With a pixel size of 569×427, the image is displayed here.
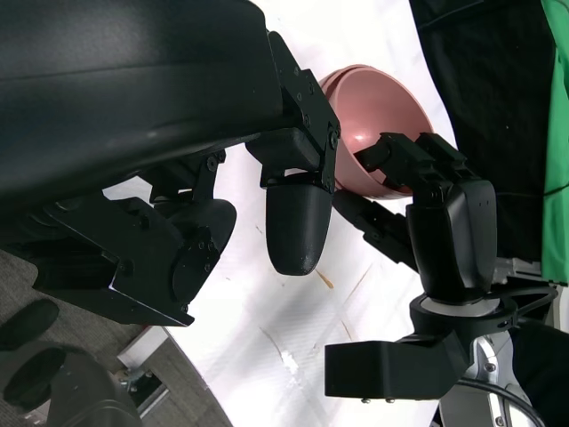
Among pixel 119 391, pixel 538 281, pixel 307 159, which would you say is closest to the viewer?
pixel 307 159

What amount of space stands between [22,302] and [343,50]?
0.83 metres

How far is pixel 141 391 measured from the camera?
0.85 meters

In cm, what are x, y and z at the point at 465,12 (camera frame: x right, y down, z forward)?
(37.4, -42.7, 74.1)

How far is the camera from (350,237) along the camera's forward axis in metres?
0.43

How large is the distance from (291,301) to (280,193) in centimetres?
24.6

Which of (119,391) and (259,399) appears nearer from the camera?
(259,399)

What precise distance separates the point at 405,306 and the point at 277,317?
259mm

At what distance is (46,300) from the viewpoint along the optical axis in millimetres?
781

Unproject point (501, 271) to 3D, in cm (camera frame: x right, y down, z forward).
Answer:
(66.4, 18.2, 109.3)

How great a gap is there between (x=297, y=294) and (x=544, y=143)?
78.0 cm

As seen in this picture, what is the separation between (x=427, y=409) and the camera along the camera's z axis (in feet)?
1.93

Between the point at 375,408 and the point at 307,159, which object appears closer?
the point at 307,159

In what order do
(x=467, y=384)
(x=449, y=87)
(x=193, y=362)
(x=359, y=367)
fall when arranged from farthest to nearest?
1. (x=449, y=87)
2. (x=193, y=362)
3. (x=467, y=384)
4. (x=359, y=367)

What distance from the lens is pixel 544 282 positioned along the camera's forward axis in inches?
41.07

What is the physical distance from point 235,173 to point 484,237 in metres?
0.20

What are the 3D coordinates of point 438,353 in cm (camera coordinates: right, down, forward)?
(8.9, 8.3, 20.8)

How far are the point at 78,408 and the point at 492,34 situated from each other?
97.1cm

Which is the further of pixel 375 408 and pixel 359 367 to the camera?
pixel 375 408

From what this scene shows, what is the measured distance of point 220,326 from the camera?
0.994 feet

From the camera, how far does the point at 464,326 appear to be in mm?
232

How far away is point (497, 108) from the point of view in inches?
32.54

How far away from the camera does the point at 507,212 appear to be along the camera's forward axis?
0.97 m
